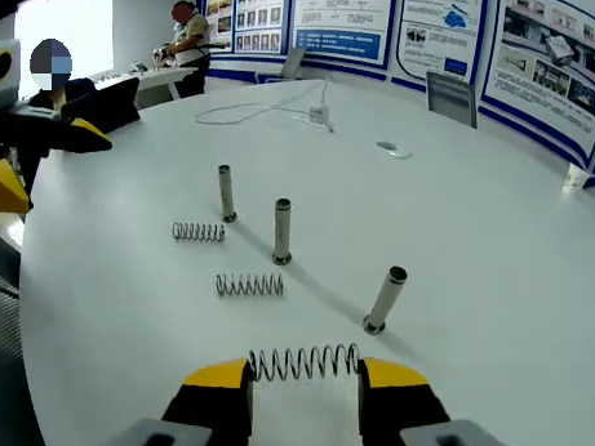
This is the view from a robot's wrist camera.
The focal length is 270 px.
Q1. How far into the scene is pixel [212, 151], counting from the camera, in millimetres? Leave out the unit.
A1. 418

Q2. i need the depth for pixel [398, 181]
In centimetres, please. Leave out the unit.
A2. 37.0

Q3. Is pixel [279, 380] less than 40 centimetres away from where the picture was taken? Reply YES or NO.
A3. YES.

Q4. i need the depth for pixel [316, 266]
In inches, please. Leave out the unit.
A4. 9.1

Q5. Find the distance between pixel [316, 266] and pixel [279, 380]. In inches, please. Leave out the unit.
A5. 4.2

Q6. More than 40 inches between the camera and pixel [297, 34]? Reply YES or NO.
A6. YES.

